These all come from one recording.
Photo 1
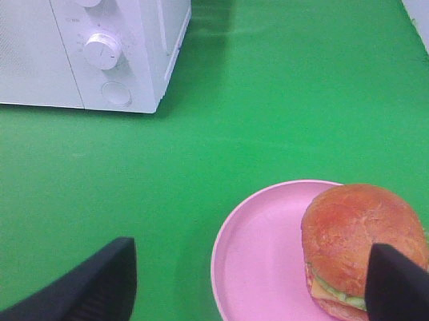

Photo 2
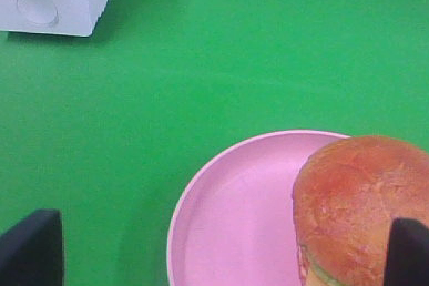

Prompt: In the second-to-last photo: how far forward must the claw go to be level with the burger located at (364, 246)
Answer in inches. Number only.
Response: 6.3

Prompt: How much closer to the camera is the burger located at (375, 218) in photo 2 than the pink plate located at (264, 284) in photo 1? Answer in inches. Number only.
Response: 2.6

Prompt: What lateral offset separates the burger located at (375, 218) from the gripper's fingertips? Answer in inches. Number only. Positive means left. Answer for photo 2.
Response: -3.3

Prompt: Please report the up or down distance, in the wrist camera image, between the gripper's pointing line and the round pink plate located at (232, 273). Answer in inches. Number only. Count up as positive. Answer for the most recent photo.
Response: -6.5

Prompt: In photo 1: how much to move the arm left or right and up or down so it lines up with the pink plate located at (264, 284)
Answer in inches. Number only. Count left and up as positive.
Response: -0.5, -6.5

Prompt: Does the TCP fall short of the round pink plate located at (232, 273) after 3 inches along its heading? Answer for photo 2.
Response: Yes.

